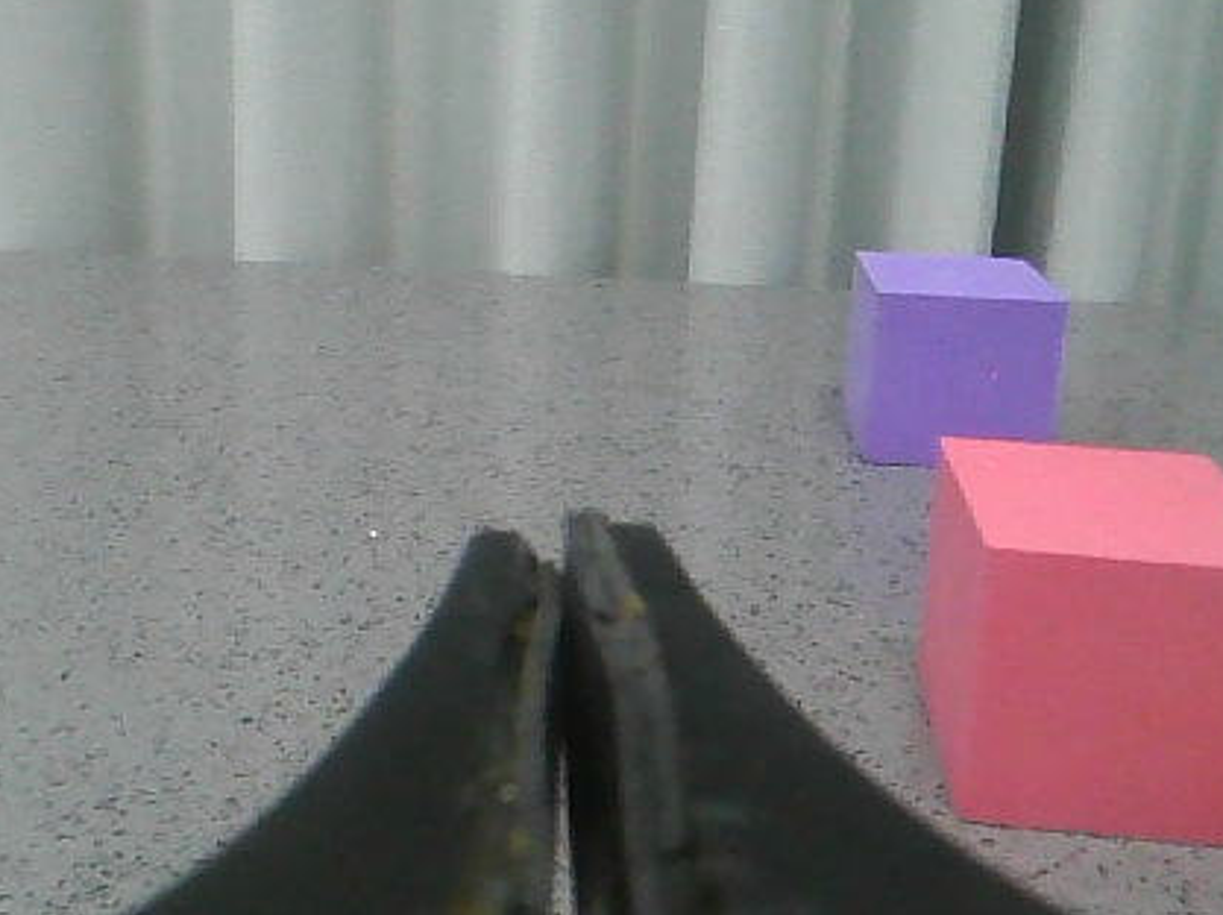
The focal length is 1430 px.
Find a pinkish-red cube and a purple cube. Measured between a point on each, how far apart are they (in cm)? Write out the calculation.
Pinkish-red cube: at (1118, 608), depth ≈ 27.7 cm
Purple cube: at (954, 338), depth ≈ 47.0 cm
Difference in the image plane ≈ 5.1 cm
Depth difference = 47.0 − 27.7 = 19.3 cm
Total distance = √(difference in the image plane² + depth difference²) = √(5.1² + 19.3²) = 20.0 cm
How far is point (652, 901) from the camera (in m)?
0.077
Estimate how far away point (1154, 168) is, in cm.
70.4
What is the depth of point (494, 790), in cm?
7.8
